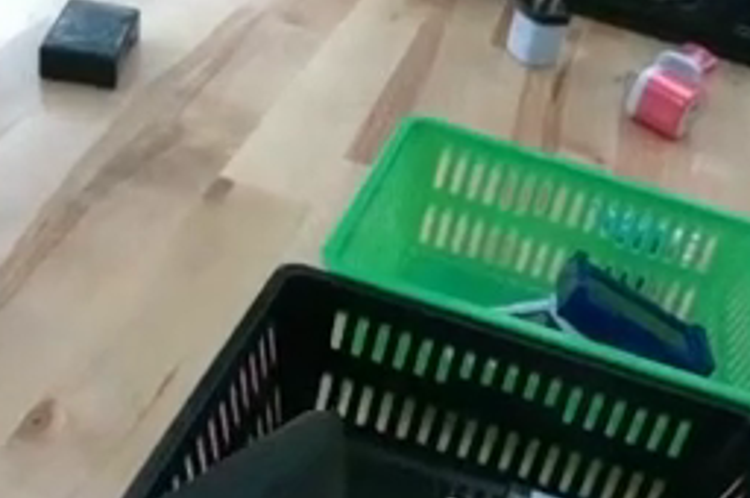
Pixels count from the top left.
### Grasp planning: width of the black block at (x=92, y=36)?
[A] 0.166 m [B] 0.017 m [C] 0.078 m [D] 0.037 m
[D] 0.037 m

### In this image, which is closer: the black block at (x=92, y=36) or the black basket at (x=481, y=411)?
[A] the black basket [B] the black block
[A] the black basket

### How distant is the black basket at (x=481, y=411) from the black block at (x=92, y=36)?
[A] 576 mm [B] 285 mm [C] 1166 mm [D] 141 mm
[B] 285 mm

